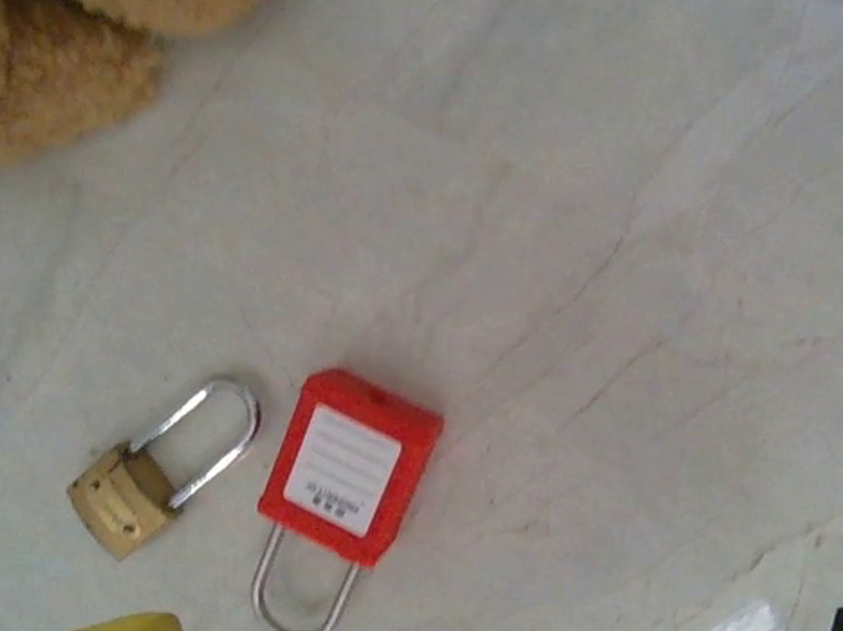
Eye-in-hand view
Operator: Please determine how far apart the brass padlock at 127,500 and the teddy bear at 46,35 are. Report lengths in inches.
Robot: About 5in apart.
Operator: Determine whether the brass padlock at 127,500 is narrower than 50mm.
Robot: Yes
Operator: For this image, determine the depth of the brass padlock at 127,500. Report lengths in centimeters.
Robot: 22cm from the camera.
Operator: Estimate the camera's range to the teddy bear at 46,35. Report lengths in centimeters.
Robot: It's about 19cm away.
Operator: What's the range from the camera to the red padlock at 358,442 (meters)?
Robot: I'd say 0.20m.
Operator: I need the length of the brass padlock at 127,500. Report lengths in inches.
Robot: I'd guess 3in.
